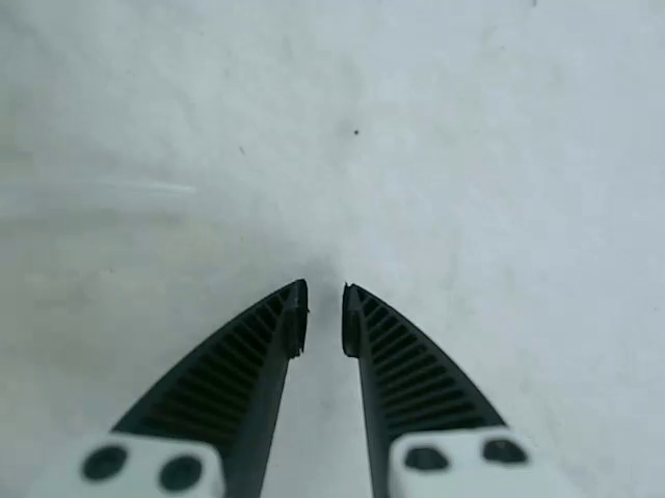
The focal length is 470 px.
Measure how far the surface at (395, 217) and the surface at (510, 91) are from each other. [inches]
1.8 inches.

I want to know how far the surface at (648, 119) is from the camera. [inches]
5.3 inches.

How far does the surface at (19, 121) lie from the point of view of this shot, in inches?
4.8 inches.

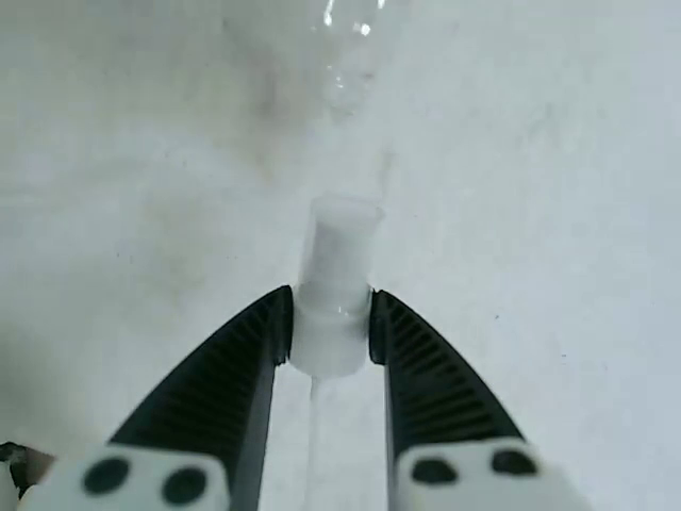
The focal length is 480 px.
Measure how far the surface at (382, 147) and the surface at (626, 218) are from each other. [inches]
4.4 inches.

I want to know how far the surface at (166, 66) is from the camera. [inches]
6.7 inches.

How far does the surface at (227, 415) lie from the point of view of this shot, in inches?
3.5 inches.

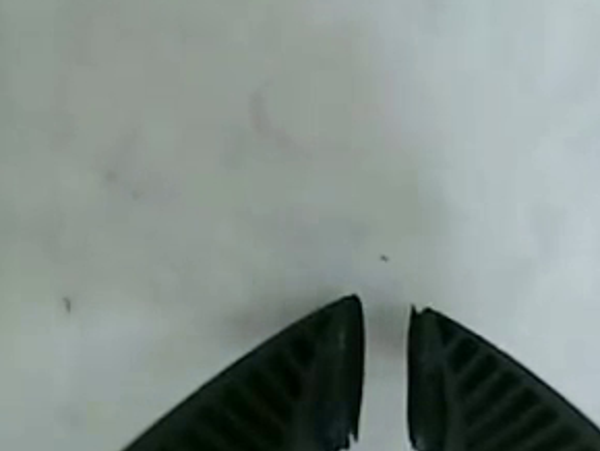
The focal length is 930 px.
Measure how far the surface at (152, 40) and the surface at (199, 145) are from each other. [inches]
0.6 inches.

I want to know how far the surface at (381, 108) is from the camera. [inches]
4.8 inches.

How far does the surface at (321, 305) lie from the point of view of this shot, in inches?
5.2 inches.

